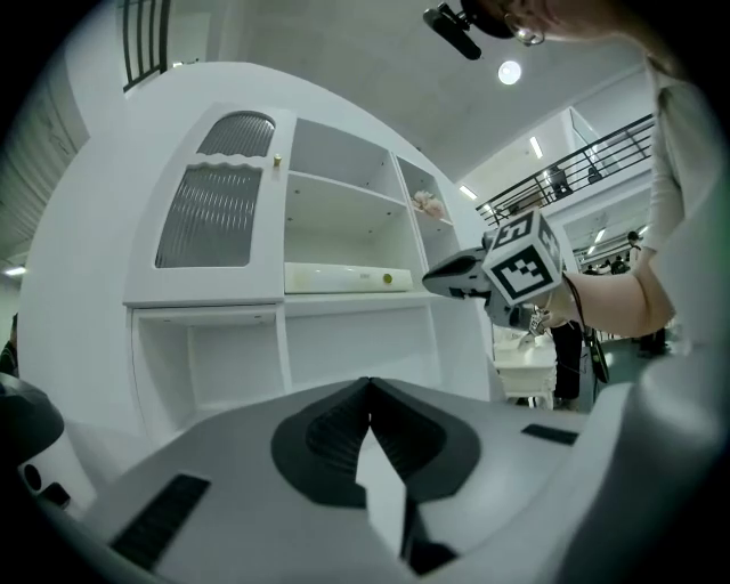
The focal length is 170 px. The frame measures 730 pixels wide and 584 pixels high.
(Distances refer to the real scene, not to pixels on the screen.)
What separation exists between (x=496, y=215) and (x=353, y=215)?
5015 millimetres

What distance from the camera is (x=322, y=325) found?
54.3 cm

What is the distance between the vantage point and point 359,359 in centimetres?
57.6

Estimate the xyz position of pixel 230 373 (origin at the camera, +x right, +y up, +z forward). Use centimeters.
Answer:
(-36.6, -22.0, 37.2)

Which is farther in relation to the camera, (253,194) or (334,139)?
(334,139)

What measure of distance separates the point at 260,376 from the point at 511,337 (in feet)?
5.621

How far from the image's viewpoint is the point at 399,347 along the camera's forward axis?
26.51 inches

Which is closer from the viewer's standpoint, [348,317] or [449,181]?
[348,317]

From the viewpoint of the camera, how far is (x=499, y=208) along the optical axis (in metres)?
3.656

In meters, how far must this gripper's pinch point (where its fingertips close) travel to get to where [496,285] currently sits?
0.167

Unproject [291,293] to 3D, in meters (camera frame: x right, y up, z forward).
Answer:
(-0.133, -0.002, 0.294)

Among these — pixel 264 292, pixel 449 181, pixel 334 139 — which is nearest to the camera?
pixel 264 292

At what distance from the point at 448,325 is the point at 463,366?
7.56 inches

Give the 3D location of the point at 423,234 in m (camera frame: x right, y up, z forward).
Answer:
(0.257, 0.258, 0.718)

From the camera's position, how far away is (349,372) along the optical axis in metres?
0.547

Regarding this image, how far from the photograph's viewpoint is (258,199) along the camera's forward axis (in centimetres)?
28.4

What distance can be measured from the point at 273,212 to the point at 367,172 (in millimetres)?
579

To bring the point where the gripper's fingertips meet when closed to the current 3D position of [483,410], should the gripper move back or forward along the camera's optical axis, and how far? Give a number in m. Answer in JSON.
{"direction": "back", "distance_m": 0.050}

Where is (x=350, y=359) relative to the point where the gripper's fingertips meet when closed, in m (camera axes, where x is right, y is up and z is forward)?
(-0.059, -0.175, 0.451)

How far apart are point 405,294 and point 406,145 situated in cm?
157.3

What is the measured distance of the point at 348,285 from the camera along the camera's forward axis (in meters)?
0.348

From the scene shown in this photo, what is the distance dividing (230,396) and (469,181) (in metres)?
6.587

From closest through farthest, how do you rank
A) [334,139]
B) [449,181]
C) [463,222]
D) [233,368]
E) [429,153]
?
[233,368] < [334,139] < [463,222] < [449,181] < [429,153]

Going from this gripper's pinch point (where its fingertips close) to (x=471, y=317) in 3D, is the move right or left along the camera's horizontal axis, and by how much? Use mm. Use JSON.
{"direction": "right", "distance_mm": 424}

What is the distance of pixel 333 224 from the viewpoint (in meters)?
0.580

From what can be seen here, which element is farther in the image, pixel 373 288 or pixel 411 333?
pixel 411 333

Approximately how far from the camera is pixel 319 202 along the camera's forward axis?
46.4 cm
